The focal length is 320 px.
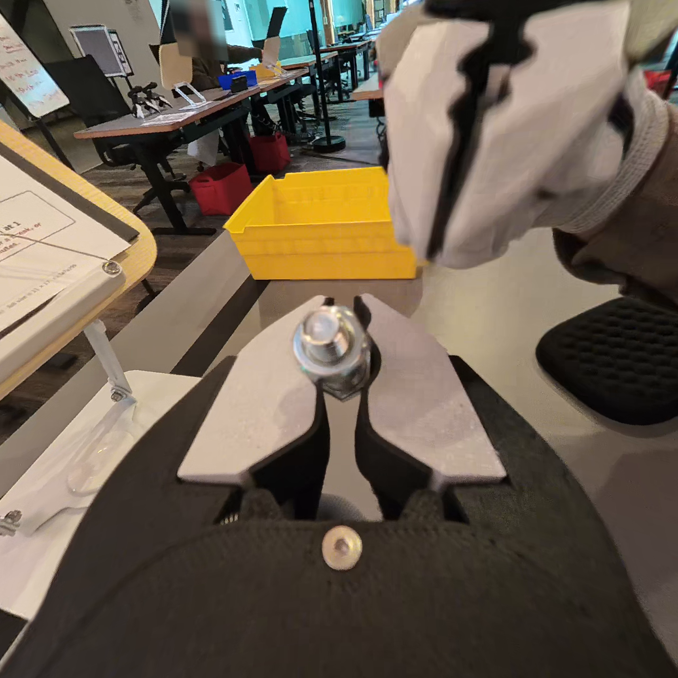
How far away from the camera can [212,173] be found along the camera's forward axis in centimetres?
264.3

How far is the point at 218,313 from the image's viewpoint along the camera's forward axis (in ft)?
1.60

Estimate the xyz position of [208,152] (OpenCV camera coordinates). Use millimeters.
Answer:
(-1300, -1872, 3130)

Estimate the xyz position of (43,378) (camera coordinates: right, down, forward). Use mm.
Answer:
(-1370, 176, 1510)

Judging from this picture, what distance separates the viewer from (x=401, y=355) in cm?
9.4

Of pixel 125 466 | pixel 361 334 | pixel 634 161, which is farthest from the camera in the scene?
pixel 634 161

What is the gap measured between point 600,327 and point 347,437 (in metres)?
0.30

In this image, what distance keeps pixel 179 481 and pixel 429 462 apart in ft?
0.16

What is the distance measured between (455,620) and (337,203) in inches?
24.97

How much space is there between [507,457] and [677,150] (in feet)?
0.72

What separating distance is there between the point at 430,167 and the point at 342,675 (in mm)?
87

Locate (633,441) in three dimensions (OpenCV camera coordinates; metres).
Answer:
(0.261, 0.090, 0.282)

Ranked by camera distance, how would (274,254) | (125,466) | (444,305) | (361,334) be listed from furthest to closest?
1. (274,254)
2. (444,305)
3. (361,334)
4. (125,466)

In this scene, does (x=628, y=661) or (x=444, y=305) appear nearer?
(x=628, y=661)

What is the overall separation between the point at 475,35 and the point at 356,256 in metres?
0.37

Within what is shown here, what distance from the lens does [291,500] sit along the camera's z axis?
286mm

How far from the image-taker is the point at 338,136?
11.903 ft

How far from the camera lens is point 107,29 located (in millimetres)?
2463

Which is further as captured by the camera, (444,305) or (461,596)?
(444,305)

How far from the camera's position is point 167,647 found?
0.138 feet

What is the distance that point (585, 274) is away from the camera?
0.771ft

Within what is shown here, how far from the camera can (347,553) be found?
2.08 inches

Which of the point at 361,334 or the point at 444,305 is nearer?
the point at 361,334
